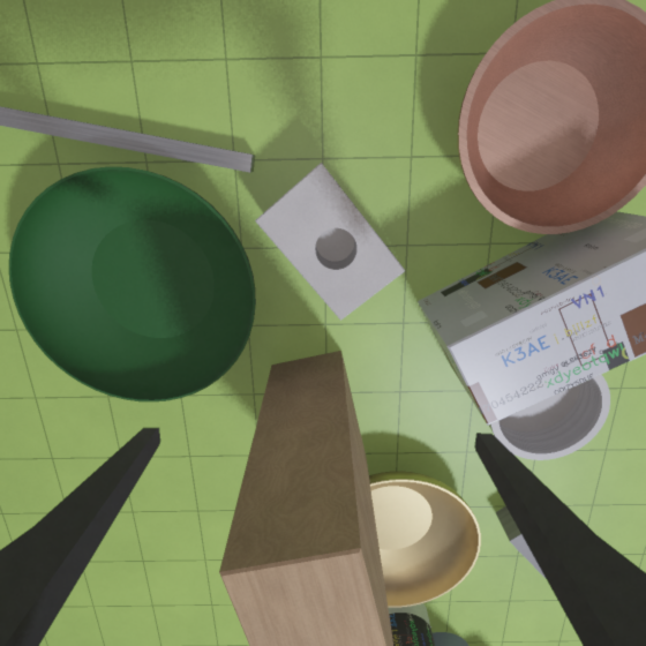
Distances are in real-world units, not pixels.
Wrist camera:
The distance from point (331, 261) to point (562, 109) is 13.0 cm.
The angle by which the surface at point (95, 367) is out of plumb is 35°.
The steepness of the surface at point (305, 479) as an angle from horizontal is 90°.
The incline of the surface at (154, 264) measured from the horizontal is 0°.
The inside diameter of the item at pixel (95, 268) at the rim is 11.6 cm.
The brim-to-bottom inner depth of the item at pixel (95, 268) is 2.6 cm.
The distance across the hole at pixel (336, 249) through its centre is 2.0 cm.
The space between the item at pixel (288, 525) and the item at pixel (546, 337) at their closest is 5.1 cm.
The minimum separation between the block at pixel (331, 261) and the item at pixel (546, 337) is 2.7 cm.
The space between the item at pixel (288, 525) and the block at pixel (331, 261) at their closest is 2.9 cm.
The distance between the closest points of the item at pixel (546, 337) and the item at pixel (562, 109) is 0.6 cm.
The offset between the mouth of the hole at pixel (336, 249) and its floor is 1.9 cm.
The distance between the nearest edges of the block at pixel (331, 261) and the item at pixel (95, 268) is 1.1 cm.
